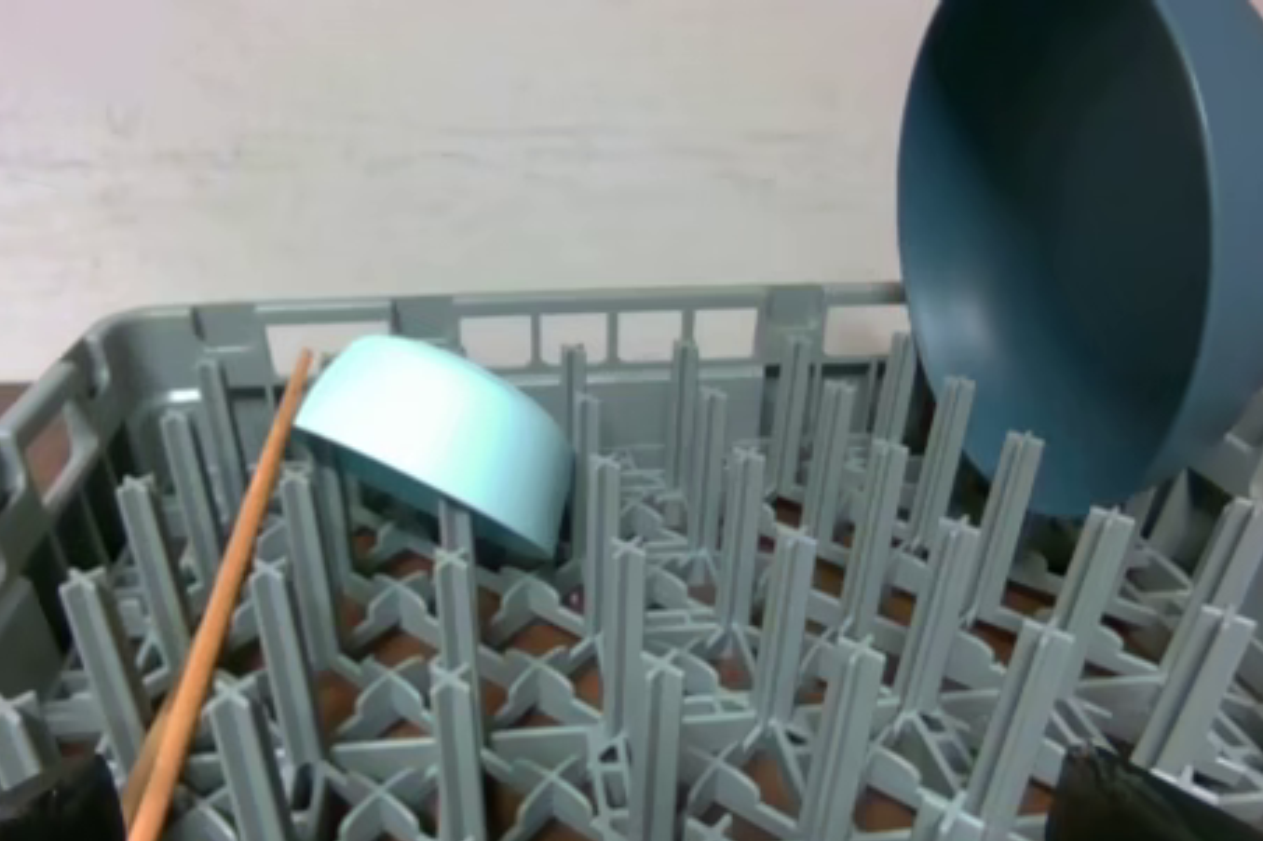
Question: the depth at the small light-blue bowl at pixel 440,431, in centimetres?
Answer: Maybe 31 centimetres.

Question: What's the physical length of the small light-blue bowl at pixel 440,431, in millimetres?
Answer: Around 100 millimetres long.

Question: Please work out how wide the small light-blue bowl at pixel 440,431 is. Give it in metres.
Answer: It measures about 0.06 metres.

